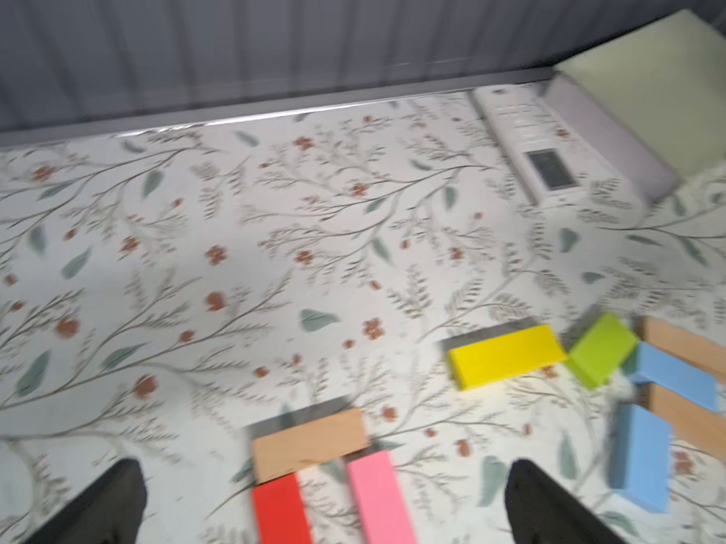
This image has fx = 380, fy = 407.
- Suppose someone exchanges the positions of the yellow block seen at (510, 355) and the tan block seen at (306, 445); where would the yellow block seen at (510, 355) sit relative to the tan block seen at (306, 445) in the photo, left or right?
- Left.
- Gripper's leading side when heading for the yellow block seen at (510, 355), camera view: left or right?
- Right.
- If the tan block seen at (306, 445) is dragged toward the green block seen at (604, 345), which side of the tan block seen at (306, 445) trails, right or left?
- Left.
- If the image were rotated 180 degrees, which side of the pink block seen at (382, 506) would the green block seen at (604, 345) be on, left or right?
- Left.
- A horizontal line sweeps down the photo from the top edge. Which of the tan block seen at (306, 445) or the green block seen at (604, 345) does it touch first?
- The green block.
